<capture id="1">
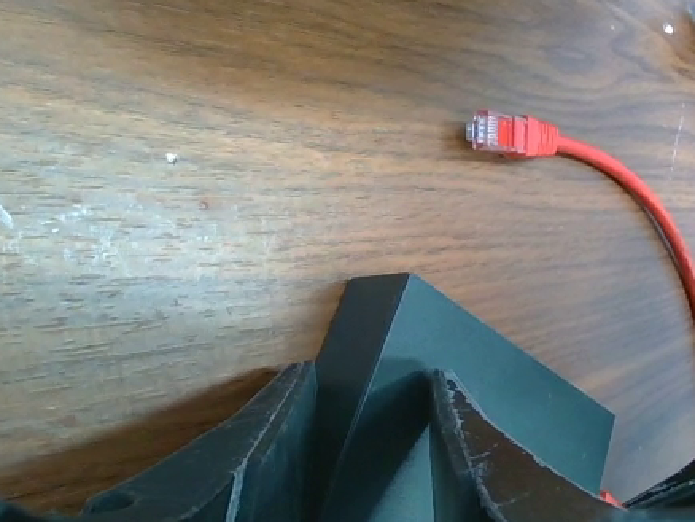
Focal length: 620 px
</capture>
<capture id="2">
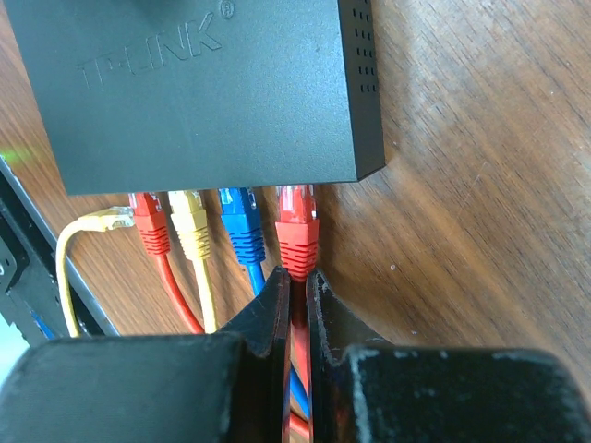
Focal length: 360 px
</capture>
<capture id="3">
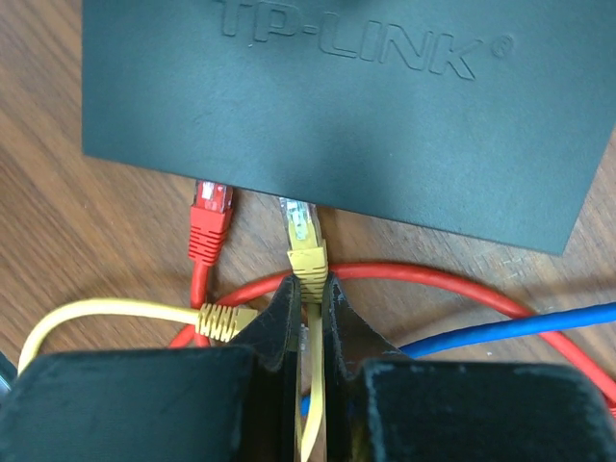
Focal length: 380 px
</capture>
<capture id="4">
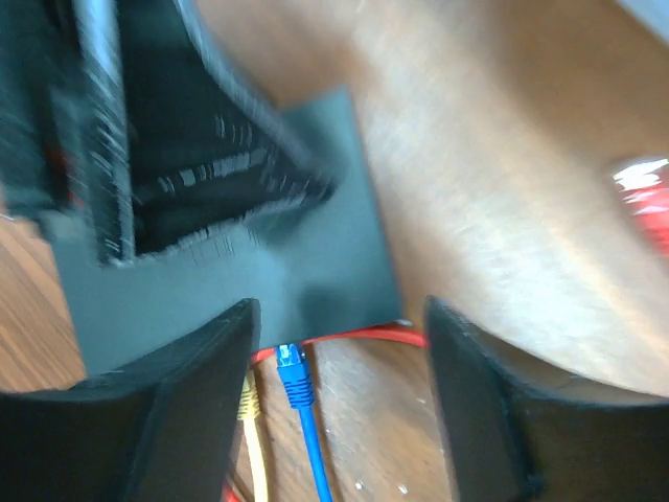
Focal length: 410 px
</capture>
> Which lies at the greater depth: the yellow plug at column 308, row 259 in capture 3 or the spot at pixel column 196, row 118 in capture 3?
The yellow plug at column 308, row 259 in capture 3.
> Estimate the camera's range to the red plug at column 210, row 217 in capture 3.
5.3 inches.
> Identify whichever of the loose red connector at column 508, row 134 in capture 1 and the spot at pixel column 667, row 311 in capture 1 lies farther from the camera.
The spot at pixel column 667, row 311 in capture 1.
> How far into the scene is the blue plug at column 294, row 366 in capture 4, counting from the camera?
7.4 inches.
